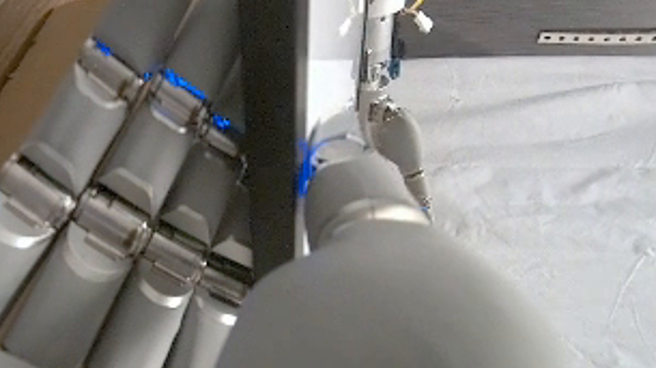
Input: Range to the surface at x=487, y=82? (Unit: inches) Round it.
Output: 53 inches.
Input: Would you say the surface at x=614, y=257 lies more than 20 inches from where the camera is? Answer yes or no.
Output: Yes.
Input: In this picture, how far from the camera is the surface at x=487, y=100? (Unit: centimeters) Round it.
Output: 131 centimeters.
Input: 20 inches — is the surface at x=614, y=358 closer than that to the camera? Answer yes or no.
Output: No.
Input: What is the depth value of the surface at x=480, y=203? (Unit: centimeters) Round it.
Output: 110 centimeters.
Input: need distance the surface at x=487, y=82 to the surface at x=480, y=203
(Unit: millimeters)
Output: 368 millimeters.
